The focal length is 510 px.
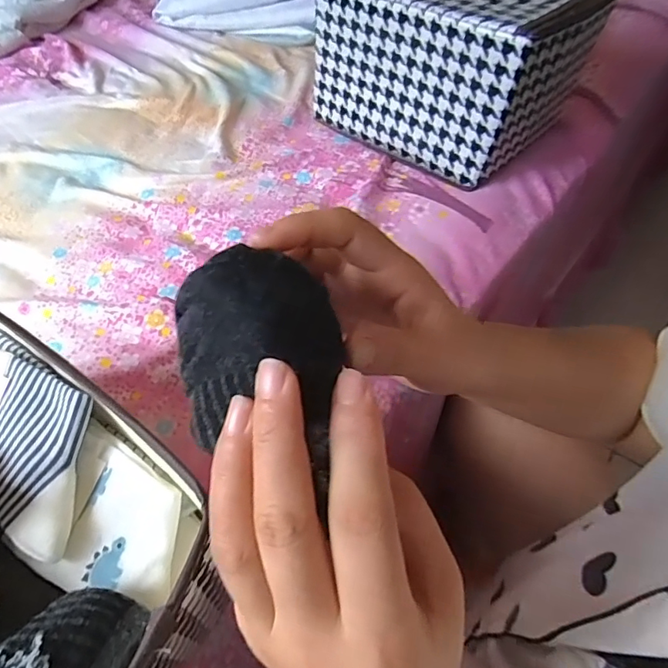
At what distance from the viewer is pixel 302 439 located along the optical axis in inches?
6.08

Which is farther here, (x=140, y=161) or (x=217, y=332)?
(x=140, y=161)

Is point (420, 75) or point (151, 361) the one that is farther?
point (420, 75)

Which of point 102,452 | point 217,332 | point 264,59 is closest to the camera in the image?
point 217,332

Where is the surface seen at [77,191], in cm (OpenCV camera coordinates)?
(-32.2, -17.9, 58.8)

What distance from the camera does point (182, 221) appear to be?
1.848 ft

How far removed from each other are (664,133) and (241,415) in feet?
4.591

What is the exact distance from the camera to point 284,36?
2.810 ft

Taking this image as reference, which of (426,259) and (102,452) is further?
(426,259)

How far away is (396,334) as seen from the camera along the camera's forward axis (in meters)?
0.214

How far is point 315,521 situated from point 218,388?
54 millimetres

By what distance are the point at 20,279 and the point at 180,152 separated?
26.9cm

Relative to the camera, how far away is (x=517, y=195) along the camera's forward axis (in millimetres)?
619

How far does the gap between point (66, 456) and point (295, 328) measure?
6.20 inches

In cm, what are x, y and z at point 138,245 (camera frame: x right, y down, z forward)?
(-22.0, -9.9, 53.5)

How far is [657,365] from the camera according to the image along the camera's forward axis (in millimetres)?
369

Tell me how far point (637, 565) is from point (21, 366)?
341mm

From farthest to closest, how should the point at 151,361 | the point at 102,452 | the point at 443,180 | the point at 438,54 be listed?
the point at 443,180
the point at 438,54
the point at 151,361
the point at 102,452

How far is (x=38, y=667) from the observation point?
184 millimetres

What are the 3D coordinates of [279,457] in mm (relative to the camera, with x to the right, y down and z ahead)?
(-17, 36, 150)

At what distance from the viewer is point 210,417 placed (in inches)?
6.81

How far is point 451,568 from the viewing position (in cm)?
19.1

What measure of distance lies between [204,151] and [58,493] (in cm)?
52.0
